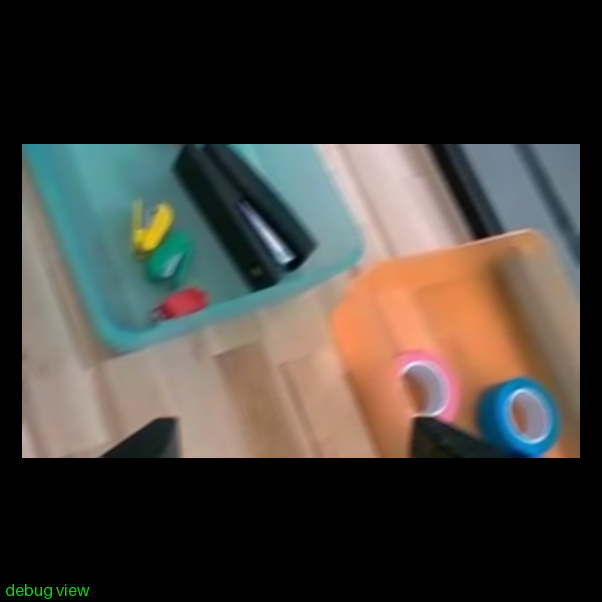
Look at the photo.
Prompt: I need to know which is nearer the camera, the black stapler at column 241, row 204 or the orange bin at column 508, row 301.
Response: The black stapler.

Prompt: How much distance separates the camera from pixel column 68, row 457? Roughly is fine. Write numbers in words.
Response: Thirty-four centimetres.

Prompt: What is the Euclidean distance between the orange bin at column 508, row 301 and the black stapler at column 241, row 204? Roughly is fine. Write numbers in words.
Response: Twenty-six centimetres.

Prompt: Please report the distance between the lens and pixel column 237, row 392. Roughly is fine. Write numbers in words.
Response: Forty-one centimetres.

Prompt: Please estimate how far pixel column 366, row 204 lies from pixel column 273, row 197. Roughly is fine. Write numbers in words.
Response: Eleven centimetres.

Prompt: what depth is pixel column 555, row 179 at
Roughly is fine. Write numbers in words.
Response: Two hundred eight centimetres.

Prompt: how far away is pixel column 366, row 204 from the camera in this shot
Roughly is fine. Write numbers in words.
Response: Fifty-two centimetres.

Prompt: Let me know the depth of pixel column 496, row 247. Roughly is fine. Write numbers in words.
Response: Forty-nine centimetres.

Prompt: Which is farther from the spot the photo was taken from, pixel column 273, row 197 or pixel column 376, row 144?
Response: Pixel column 376, row 144.

